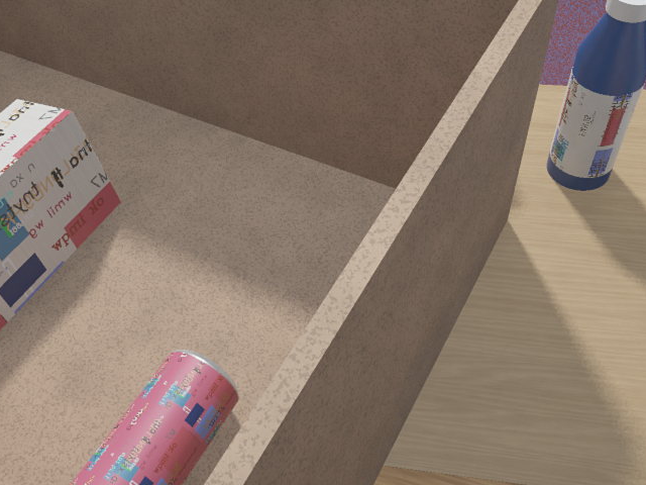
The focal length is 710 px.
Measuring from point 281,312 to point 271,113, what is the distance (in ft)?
0.588

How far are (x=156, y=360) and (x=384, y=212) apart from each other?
0.889 feet

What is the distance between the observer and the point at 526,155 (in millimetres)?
609

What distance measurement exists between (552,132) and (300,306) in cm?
27.9

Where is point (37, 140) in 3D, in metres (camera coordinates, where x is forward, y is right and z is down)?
(0.495, -0.200, -0.071)

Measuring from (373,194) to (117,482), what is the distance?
303 mm

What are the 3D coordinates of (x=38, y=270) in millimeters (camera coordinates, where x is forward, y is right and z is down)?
(522, -210, 21)

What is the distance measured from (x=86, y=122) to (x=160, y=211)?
0.474ft

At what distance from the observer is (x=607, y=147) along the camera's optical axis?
0.544m

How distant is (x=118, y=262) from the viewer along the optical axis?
552 millimetres

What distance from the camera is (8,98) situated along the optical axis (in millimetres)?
689

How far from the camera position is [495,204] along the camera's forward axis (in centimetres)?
47.6

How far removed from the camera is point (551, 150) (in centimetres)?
58.2

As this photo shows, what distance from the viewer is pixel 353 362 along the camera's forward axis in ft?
0.935

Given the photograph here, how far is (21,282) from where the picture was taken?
20.14 inches

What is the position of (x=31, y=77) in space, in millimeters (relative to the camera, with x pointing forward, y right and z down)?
(708, -292, -166)

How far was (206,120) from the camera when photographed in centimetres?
64.9
